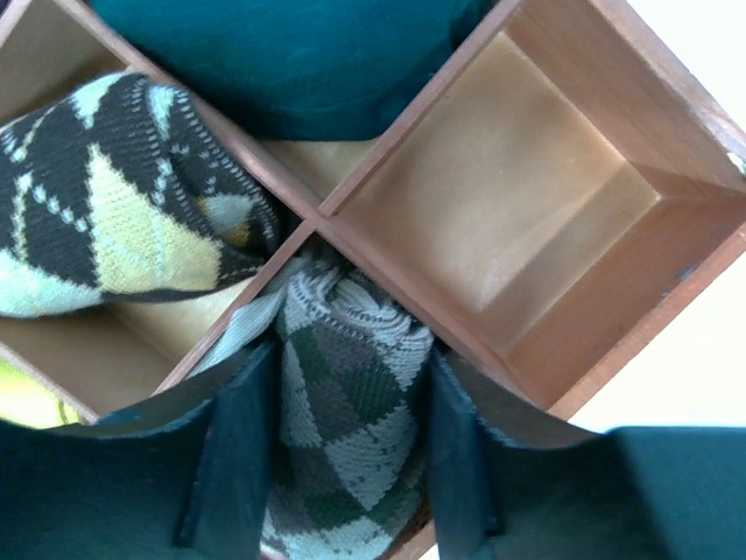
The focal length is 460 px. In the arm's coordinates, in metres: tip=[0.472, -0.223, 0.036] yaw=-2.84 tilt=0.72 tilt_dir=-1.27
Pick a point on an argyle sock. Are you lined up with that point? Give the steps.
Argyle sock: pixel (125, 203)
Spot straight below the gripper: (353, 337)
Gap right in the image ≈ -0.049 m
Gap up in the image ≈ 0.042 m
Image right, in the arm's axes = (cos(yaw), sin(yaw)) = (cos(-2.84), sin(-2.84)) = (-0.955, -0.297)
Image up, in the arm's axes = (-sin(yaw), cos(yaw)) = (0.297, -0.955)
Move = gap right × image right + gap up × image up = -0.049 × (-0.955, -0.297) + 0.042 × (0.297, -0.955) = (0.059, -0.026) m
New position = tip + move = (0.472, -0.223) + (0.059, -0.026) = (0.531, -0.249) m
Length of the move = √(0.059² + (-0.026)²) = 0.064 m
Lined up (within 0.02 m)? 0.064 ≥ 0.02, so no
